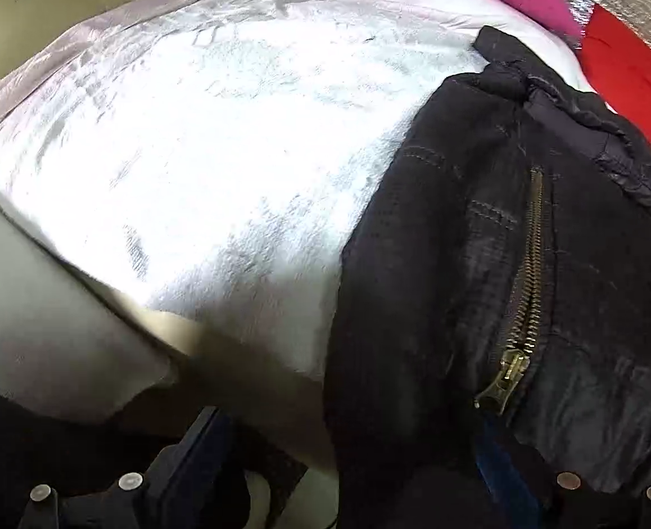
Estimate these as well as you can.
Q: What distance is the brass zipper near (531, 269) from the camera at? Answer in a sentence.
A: From the viewpoint of this photo, the brass zipper near (531, 269) is 11.8 cm away.
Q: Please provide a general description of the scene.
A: A dark jacket with a brass-coloured zipper lies on a shiny, silvery-white fabric surface. Red and magenta fabric items are partly visible at the upper right, and black gripper parts appear along the bottom edge.
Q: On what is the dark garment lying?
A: On the shiny silvery-white fabric
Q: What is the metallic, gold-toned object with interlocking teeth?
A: It is a zipper.
